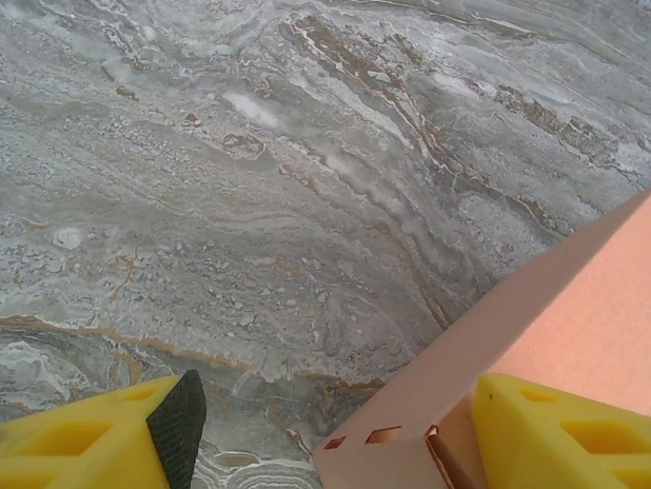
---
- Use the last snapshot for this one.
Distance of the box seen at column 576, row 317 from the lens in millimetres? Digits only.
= 109
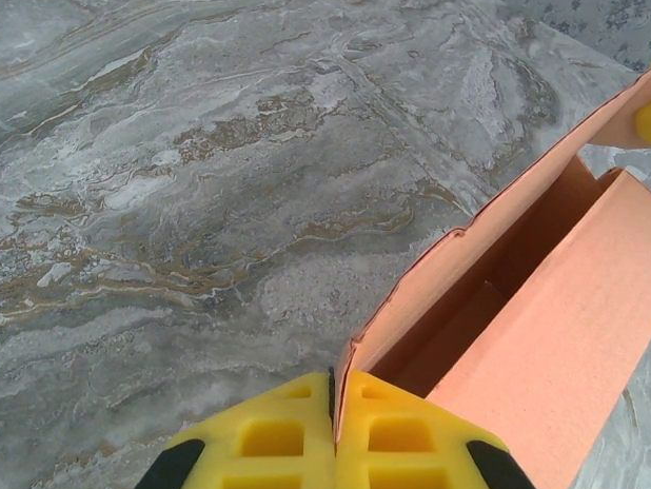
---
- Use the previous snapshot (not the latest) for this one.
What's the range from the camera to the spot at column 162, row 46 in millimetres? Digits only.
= 229
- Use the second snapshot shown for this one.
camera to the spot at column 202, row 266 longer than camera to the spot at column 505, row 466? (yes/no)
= Yes
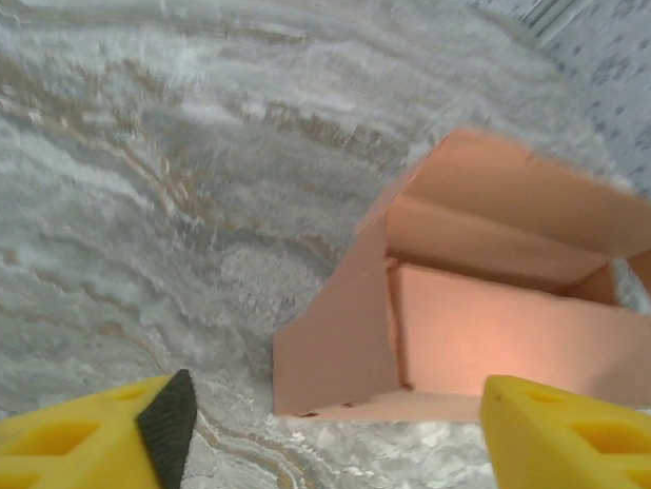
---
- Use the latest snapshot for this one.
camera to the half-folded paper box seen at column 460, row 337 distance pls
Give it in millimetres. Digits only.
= 132
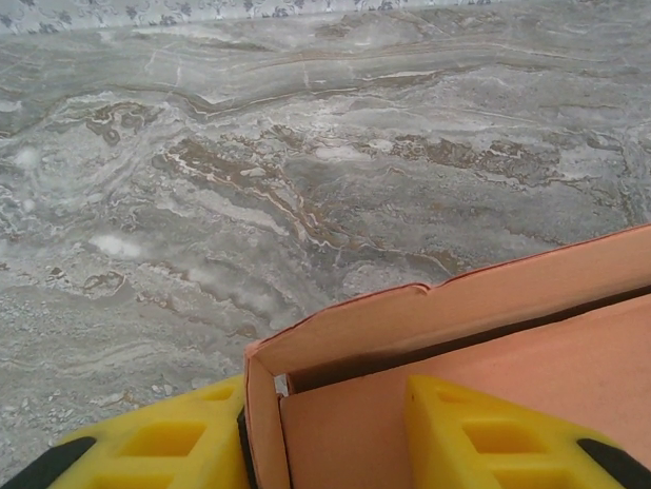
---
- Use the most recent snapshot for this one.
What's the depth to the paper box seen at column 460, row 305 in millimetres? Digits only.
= 85
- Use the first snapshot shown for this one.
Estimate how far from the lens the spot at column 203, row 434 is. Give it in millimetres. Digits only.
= 163
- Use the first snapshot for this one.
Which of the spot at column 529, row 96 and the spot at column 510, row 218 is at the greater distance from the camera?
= spot at column 529, row 96
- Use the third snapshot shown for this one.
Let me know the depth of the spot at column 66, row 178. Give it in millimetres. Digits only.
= 199
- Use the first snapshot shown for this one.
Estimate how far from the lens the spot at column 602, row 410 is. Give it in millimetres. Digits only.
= 70
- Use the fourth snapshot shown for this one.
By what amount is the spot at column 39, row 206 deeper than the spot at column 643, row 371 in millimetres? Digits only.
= 168
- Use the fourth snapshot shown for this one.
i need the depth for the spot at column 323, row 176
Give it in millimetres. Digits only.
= 280
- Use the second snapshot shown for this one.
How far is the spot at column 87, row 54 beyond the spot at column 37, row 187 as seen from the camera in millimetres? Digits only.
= 66
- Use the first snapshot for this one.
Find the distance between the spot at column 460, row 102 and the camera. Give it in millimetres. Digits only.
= 294
